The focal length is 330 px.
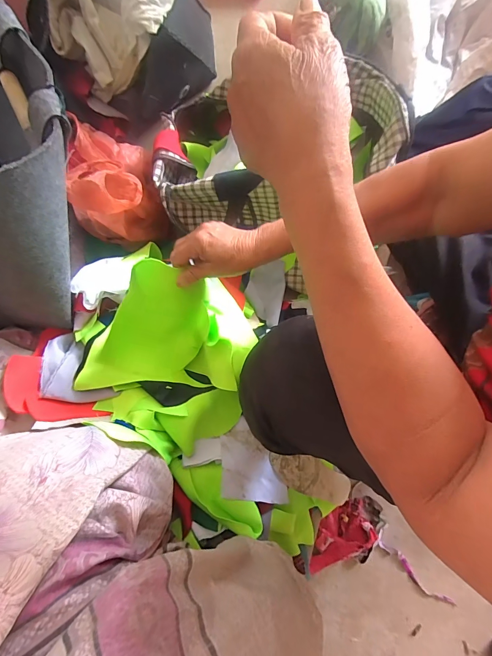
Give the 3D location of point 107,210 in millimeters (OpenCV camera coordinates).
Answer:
(-222, -189, 523)

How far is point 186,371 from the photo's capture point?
0.530 meters

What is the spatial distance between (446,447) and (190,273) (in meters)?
0.330

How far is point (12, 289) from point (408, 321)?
0.475 meters

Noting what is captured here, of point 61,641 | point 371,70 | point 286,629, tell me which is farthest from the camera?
point 371,70

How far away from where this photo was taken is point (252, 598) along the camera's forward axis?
1.142ft

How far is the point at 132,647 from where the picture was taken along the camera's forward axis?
264mm

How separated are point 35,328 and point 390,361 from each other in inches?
22.42

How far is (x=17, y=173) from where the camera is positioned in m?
0.319

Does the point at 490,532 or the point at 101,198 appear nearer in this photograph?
the point at 490,532

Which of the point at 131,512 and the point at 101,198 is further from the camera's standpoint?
the point at 101,198

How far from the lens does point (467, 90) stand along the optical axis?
2.067 ft

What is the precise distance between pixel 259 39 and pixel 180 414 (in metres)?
0.427

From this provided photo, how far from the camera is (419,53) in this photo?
77.6cm

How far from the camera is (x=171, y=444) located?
1.622 ft

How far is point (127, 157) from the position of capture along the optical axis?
62.0 centimetres

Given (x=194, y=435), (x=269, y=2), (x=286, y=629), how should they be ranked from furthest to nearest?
(x=269, y=2), (x=194, y=435), (x=286, y=629)

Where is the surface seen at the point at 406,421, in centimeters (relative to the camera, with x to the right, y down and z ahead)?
(8.8, 5.2, 18.1)

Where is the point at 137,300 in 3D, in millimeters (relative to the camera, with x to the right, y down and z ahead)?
(-156, -40, 465)

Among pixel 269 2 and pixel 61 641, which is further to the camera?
pixel 269 2

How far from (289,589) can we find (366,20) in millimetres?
1025

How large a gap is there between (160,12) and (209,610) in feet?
2.773

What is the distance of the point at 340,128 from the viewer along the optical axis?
0.555ft
